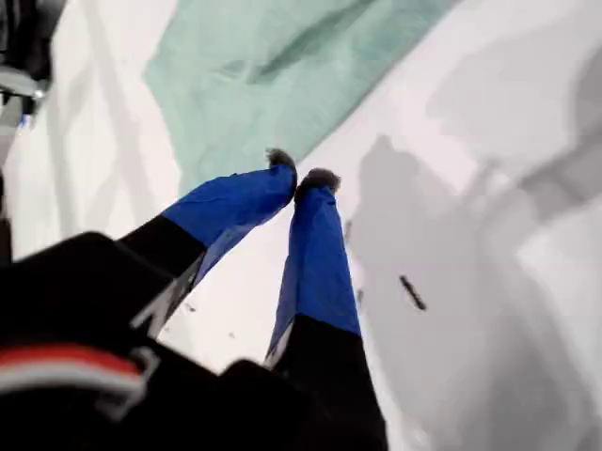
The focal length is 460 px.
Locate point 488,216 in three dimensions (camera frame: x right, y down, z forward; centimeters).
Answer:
(7.5, -0.4, 18.2)

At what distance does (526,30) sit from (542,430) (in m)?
0.148

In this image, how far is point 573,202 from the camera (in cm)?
16.1

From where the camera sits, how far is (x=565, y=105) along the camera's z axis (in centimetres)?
16.4

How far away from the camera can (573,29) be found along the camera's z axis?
0.538 ft

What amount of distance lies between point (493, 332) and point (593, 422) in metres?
0.042

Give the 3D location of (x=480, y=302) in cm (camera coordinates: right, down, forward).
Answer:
(7.2, 3.0, 18.3)

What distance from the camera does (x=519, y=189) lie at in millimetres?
174

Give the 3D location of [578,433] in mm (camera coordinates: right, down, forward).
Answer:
(95, 71, 158)

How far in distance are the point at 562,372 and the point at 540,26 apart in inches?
4.93

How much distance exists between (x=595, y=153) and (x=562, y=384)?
8.0 centimetres

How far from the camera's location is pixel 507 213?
17.7 centimetres

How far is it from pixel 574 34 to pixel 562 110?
0.088ft

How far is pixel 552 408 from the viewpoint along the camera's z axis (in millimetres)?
164

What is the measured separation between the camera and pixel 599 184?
6.13 inches

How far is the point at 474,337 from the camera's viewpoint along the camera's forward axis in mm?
184

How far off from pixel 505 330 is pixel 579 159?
0.067 meters

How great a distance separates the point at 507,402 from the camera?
0.175 metres
